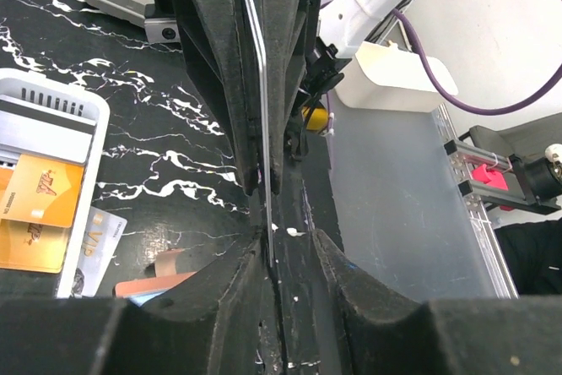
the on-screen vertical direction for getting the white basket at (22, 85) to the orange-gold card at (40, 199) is down
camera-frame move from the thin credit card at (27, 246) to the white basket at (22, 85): 3.8 centimetres left, 15.1 centimetres up and 4.5 centimetres forward
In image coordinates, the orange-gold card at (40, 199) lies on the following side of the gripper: left.
